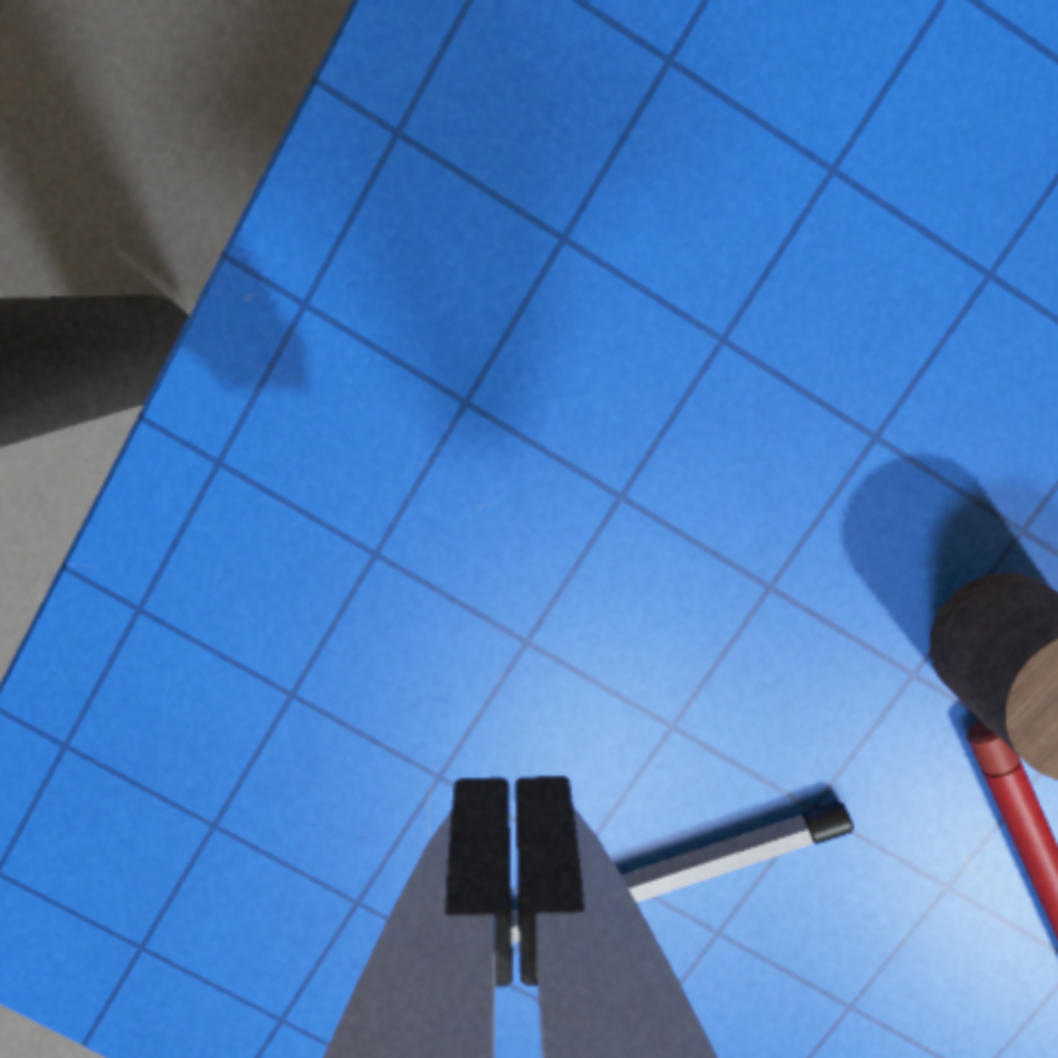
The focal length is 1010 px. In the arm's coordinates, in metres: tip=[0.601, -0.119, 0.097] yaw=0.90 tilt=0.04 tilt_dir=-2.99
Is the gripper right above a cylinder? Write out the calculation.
Cylinder: at (1052, 678)
Where the gripper would land: (518, 626)
Offset right in the picture ≈ 0.114 m
Offset up in the picture ≈ 0.001 m
Picture right, in the arm's axes = (cos(yaw), sin(yaw)) = (cos(0.90), sin(0.90)) = (0.622, 0.783)
Picture up, in the arm's axes = (-sin(yaw), cos(yaw)) = (-0.783, 0.622)
Move = offset right * picture right + offset up * picture up = 0.114 * (0.622, 0.783) + 0.001 * (-0.783, 0.622) = (0.070, 0.090) m
New position = tip + move = (0.601, -0.119) + (0.070, 0.090) = (0.671, -0.029) m
Length of the move = sqrt(0.070^2 + 0.090^2) = 0.114 m
Lined up (within 0.02 m)? 0.114 >= 0.02, so no
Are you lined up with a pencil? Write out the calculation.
Pencil: at (736, 852)
Where the gripper would land: (518, 626)
Offset right in the picture ≈ 0.056 m
Offset up in the picture ≈ -0.061 m
Picture right, in the arm's axes = (cos(yaw), sin(yaw)) = (cos(0.90), sin(0.90)) = (0.622, 0.783)
Picture up, in the arm's axes = (-sin(yaw), cos(yaw)) = (-0.783, 0.622)
Move = offset right * picture right + offset up * picture up = 0.056 * (0.622, 0.783) + (-0.061) * (-0.783, 0.622) = (0.083, 0.006) m
New position = tip + move = (0.601, -0.119) + (0.083, 0.006) = (0.684, -0.113) m
Length of the move = sqrt(0.083^2 + 0.006^2) = 0.083 m
Lined up (within 0.02 m)? 0.083 >= 0.02, so no
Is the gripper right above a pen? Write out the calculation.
Pen: at (1056, 888)
Where the gripper would land: (518, 626)
Offset right in the picture ≈ 0.139 m
Offset up in the picture ≈ -0.071 m
Picture right, in the arm's axes = (cos(yaw), sin(yaw)) = (cos(0.90), sin(0.90)) = (0.622, 0.783)
Picture up, in the arm's axes = (-sin(yaw), cos(yaw)) = (-0.783, 0.622)
Move = offset right * picture right + offset up * picture up = 0.139 * (0.622, 0.783) + (-0.071) * (-0.783, 0.622) = (0.142, 0.065) m
New position = tip + move = (0.601, -0.119) + (0.142, 0.065) = (0.743, -0.054) m
Length of the move = sqrt(0.142^2 + 0.065^2) = 0.156 m
Lined up (within 0.02 m)? 0.156 >= 0.02, so no
